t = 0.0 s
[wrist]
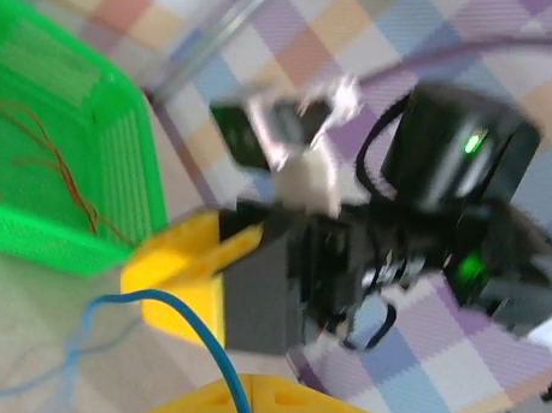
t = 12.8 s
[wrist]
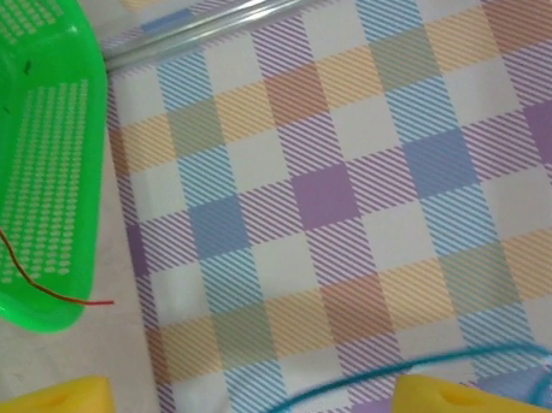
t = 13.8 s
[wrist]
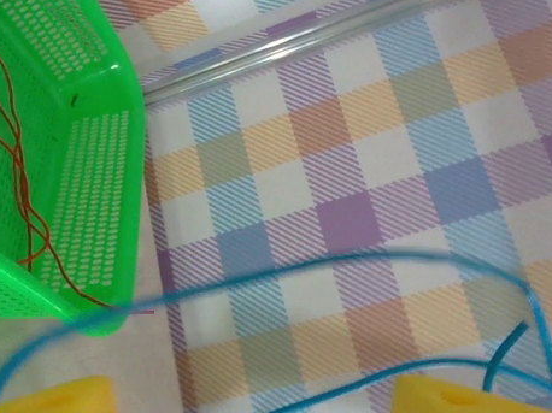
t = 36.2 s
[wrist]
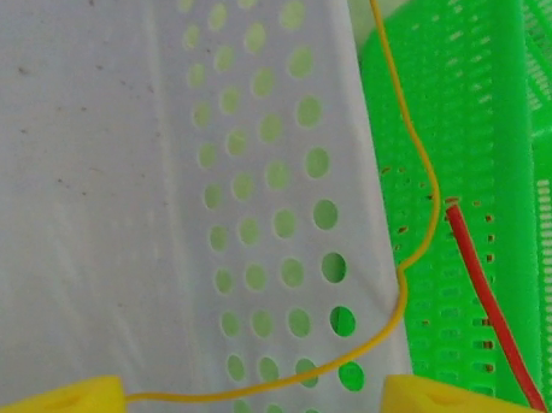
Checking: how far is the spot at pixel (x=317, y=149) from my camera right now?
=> 13.2cm.
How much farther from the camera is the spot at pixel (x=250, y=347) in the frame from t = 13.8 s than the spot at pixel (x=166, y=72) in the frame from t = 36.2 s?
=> 56.6cm.
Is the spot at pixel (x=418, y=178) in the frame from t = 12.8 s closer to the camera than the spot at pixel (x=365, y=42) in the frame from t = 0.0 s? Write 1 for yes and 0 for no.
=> 1
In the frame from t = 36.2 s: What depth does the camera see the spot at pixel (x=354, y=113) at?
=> 12.4cm.
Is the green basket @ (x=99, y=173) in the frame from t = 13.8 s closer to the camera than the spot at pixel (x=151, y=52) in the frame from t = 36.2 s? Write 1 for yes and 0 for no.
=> 0
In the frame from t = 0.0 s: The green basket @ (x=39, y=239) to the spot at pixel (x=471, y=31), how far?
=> 70.0cm.
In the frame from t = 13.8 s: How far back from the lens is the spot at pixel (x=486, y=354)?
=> 67.5cm.
